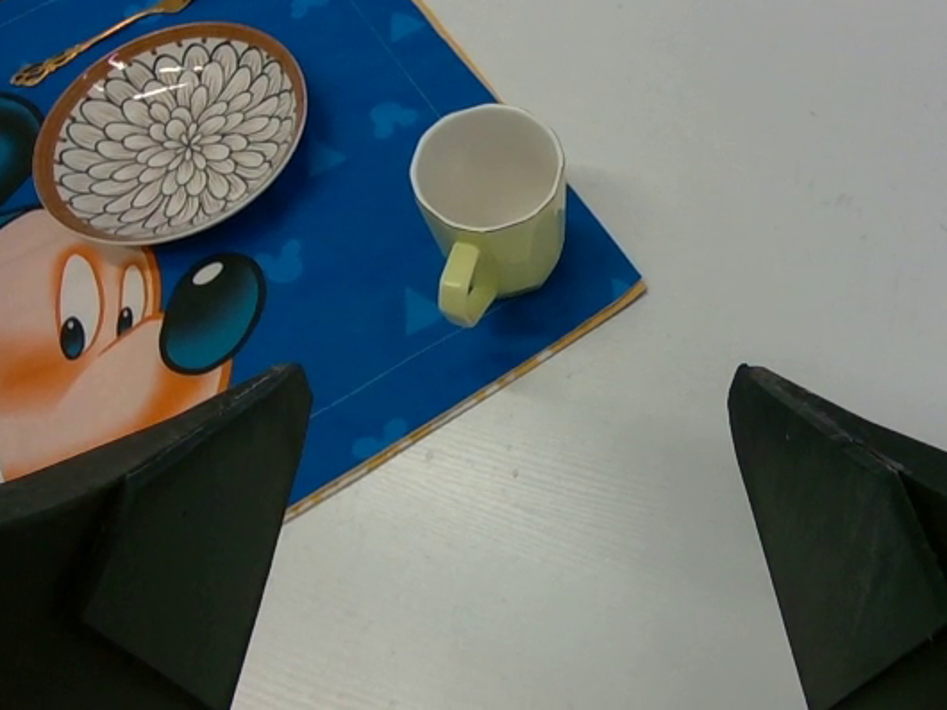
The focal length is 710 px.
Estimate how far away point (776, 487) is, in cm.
11.9
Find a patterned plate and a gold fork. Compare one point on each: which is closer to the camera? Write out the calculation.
Patterned plate: pixel (170, 133), depth ≈ 54.3 cm
Gold fork: pixel (113, 25), depth ≈ 61.3 cm
Depths: 54.3 < 61.3
Closer to the camera: patterned plate
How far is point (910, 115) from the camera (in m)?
0.496
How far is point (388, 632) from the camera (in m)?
0.378
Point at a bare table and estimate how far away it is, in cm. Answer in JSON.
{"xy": [842, 120], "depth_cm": 49.9}
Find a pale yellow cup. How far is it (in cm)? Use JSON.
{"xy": [490, 192], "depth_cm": 43.1}
